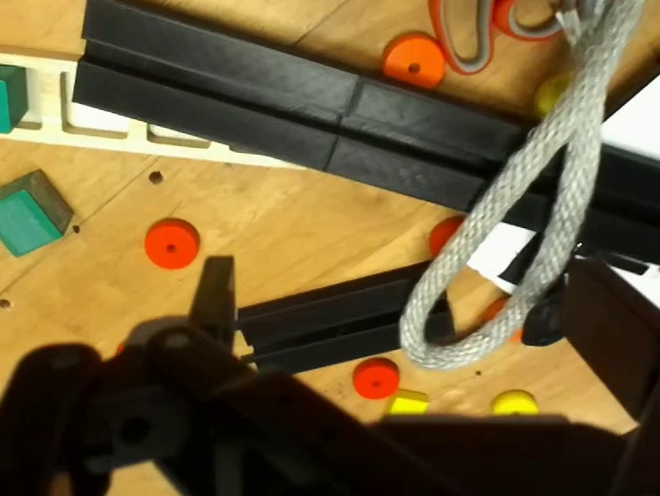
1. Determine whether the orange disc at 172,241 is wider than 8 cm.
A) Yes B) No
B
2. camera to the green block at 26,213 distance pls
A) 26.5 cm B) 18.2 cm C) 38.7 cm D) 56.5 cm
C
